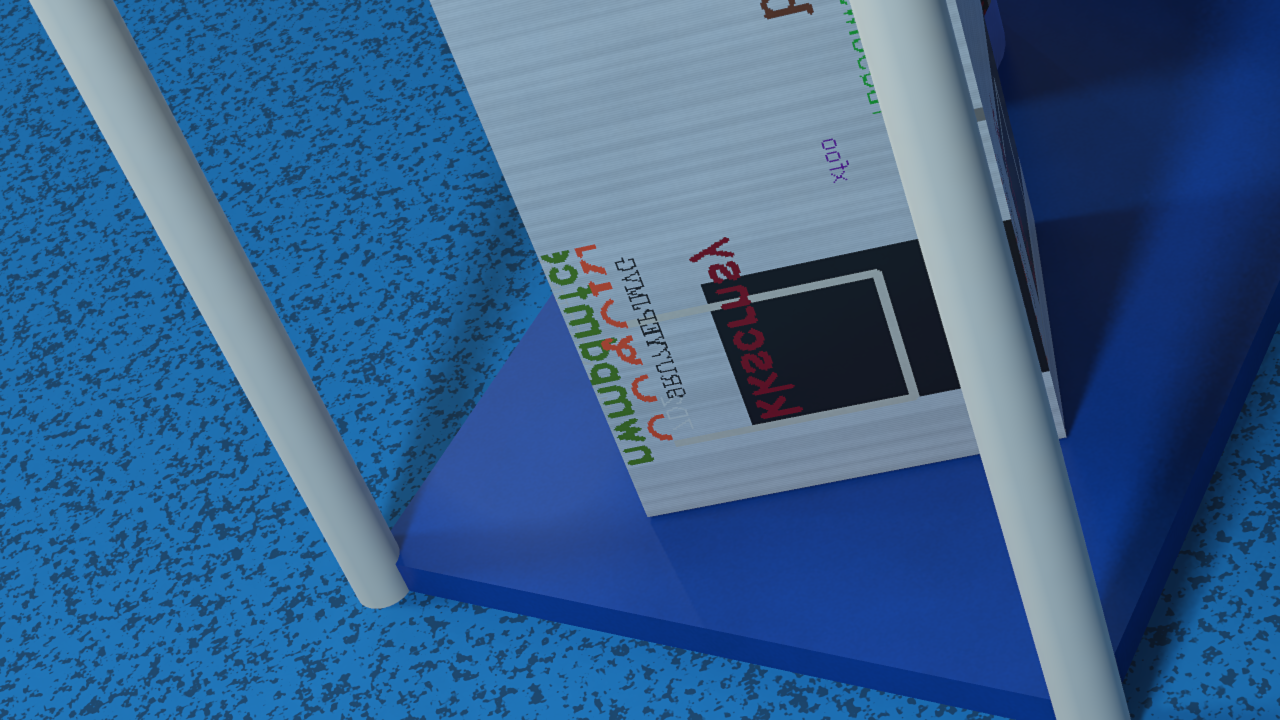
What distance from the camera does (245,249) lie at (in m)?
0.608

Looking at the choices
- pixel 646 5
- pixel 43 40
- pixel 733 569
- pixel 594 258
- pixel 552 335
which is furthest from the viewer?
pixel 43 40

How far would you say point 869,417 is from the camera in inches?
18.48

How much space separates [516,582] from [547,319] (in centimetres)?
7.6

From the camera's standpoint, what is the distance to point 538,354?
1.756ft

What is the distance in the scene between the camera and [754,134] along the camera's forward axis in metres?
0.425

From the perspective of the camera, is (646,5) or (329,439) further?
(329,439)

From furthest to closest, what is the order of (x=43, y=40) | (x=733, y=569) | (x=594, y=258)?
(x=43, y=40) → (x=733, y=569) → (x=594, y=258)

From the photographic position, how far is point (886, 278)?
446mm

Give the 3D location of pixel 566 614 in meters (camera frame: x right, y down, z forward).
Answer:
(-0.014, 0.049, 0.484)

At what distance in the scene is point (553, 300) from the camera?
1.794 feet

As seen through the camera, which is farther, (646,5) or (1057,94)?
(1057,94)

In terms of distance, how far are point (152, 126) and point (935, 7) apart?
0.157 m

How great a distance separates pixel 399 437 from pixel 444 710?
81 millimetres

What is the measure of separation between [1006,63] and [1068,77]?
0.016 metres

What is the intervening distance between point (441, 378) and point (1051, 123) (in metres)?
0.143

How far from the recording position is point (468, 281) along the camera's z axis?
57.4 centimetres

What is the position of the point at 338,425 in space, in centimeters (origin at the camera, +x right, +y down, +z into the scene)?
(-6.6, 1.4, 55.0)

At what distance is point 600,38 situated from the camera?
413 mm

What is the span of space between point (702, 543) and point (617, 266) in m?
0.064

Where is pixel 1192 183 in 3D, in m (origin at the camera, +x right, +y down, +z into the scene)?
(0.113, -0.036, 0.514)

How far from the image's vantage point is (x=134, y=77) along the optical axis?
0.421 meters

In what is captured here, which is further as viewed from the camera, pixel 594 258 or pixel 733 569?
pixel 733 569
